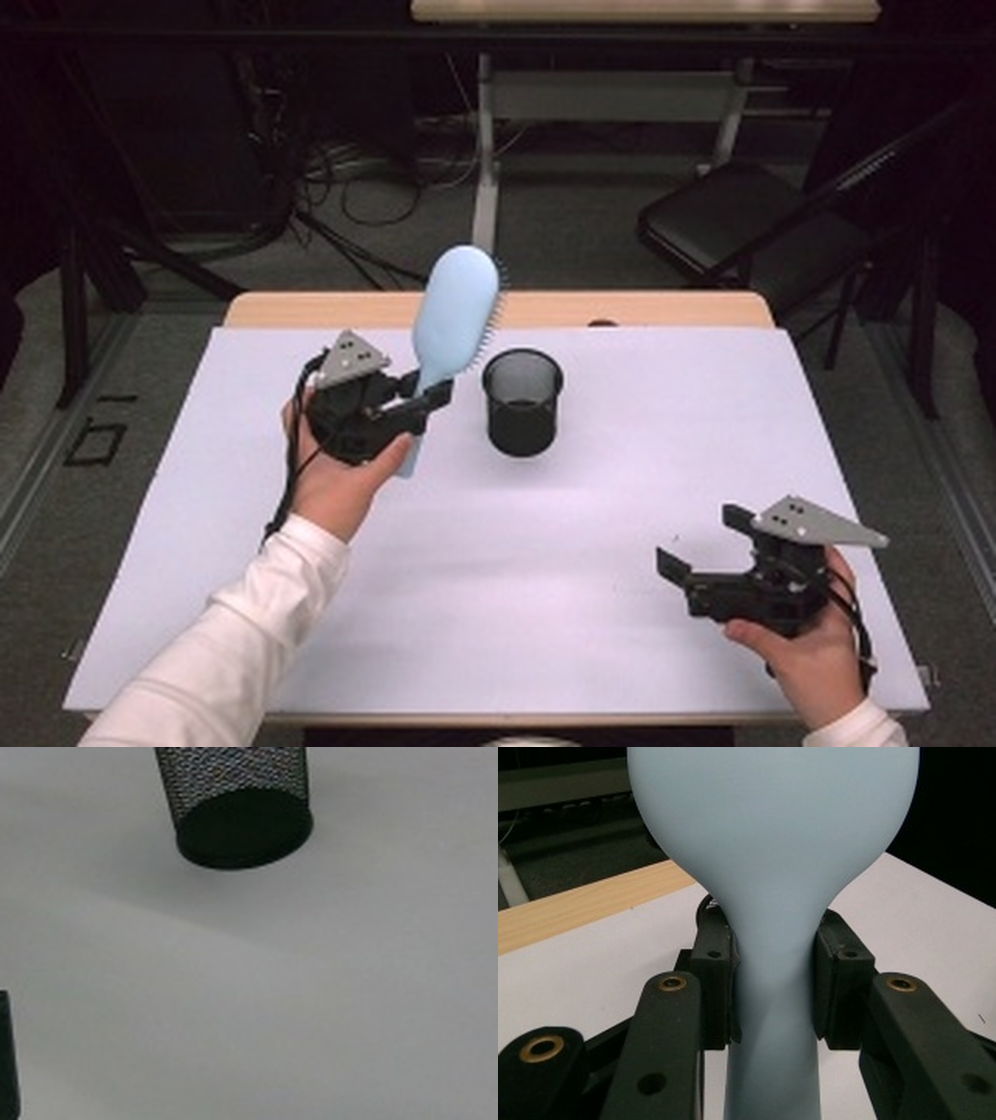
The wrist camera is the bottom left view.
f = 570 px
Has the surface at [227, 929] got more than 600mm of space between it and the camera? no
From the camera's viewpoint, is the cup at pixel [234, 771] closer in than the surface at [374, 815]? yes
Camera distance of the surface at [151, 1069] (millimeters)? 222mm
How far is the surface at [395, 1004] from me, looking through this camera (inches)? 9.1in
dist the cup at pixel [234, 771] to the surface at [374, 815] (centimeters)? 9.9cm
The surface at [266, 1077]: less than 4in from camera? no
